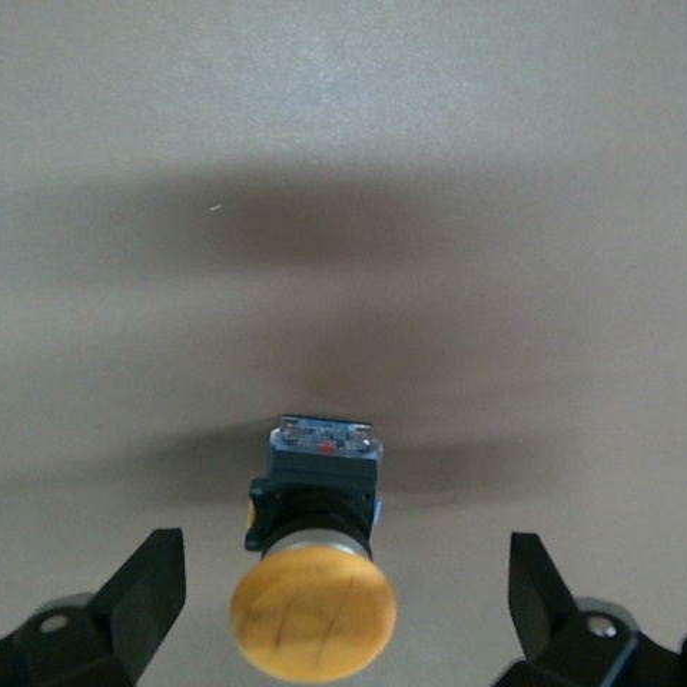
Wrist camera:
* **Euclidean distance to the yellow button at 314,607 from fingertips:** 4 centimetres
